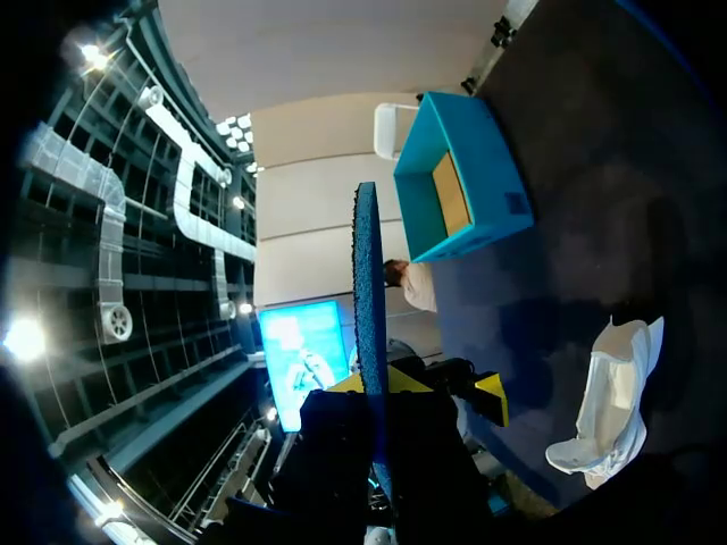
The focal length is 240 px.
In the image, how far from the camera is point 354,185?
2.22m

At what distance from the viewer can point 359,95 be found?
1.51 metres

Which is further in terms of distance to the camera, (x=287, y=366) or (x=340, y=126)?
(x=340, y=126)

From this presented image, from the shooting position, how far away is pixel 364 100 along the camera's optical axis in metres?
1.58

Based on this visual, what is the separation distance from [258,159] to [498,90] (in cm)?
237.8

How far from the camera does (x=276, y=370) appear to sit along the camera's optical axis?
65.06 inches

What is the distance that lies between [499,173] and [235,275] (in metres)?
6.72

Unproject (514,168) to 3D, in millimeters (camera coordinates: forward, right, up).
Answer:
(361, 250, 206)

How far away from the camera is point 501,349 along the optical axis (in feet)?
1.71

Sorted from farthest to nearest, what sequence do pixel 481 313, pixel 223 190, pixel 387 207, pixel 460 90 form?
pixel 223 190, pixel 387 207, pixel 460 90, pixel 481 313

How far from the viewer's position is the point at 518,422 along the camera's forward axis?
0.44 metres

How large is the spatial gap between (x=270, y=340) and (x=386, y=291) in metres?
1.02

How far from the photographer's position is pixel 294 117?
161.1 cm

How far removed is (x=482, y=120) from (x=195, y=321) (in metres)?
5.92

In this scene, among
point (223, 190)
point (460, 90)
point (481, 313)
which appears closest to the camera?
point (481, 313)

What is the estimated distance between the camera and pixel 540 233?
0.35 meters

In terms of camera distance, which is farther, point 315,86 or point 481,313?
point 315,86

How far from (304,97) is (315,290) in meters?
1.48

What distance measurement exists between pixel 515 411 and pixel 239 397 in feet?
21.44

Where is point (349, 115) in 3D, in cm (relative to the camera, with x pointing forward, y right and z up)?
(172.4, -26.7, 143.3)

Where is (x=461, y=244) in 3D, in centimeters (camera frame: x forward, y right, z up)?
(47.5, 17.0, 7.2)

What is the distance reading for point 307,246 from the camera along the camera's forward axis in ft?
6.73

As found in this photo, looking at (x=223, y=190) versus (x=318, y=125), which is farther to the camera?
(x=223, y=190)
